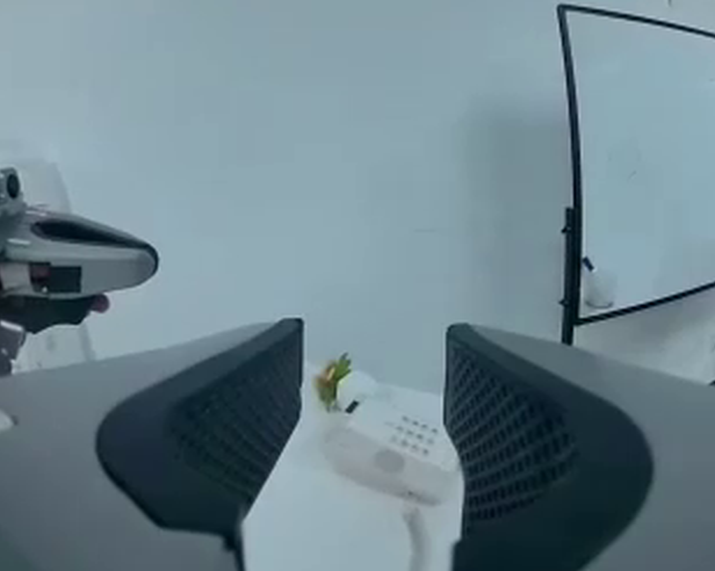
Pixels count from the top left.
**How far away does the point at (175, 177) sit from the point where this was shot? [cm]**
approximately 104.5 cm

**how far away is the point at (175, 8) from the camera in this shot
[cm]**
approximately 87.4 cm

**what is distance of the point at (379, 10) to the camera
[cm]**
approximately 89.0 cm

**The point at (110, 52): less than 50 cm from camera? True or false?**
false

